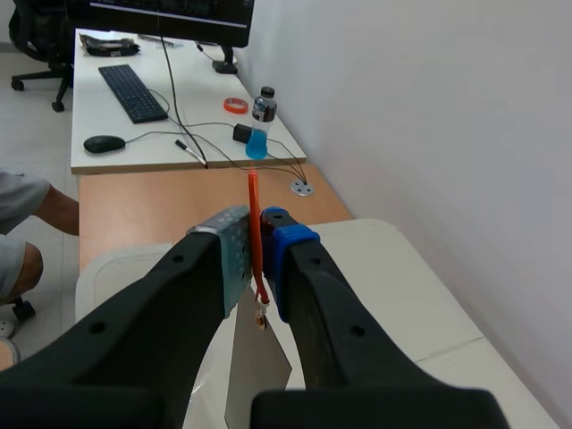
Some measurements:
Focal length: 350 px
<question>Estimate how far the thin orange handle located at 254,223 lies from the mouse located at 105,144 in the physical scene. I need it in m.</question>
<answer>Around 0.998 meters, point to point.</answer>
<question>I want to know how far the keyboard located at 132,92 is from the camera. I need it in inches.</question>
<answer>Around 47.4 inches.</answer>
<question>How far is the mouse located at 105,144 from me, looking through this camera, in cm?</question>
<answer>It's 96.2 centimeters away.</answer>
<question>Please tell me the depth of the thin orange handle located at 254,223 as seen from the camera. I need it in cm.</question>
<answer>Roughly 12.1 centimeters from the viewpoint.</answer>
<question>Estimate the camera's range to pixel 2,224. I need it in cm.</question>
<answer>Around 109.0 centimeters.</answer>
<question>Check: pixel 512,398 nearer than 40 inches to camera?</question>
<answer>Yes</answer>
